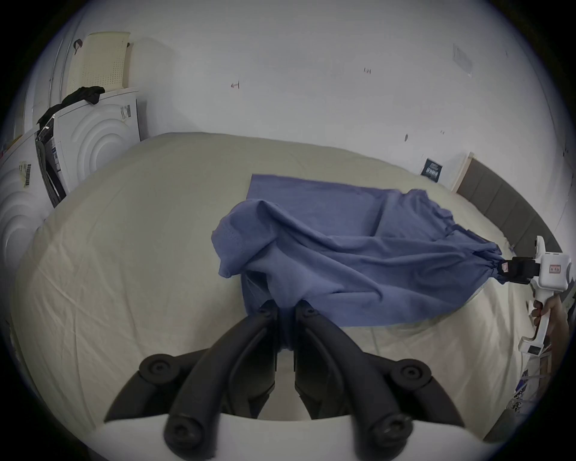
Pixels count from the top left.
Input: Length of the straight line joining the spot at 186,299 and the spot at 233,85? I need it in mm.
Output: 961 mm.
Input: Let me know the depth of the spot at 186,299. I need it in mm.
Output: 149 mm.
Input: What's the camera depth reading for the spot at 233,85? I need it in mm.
Output: 627 mm.
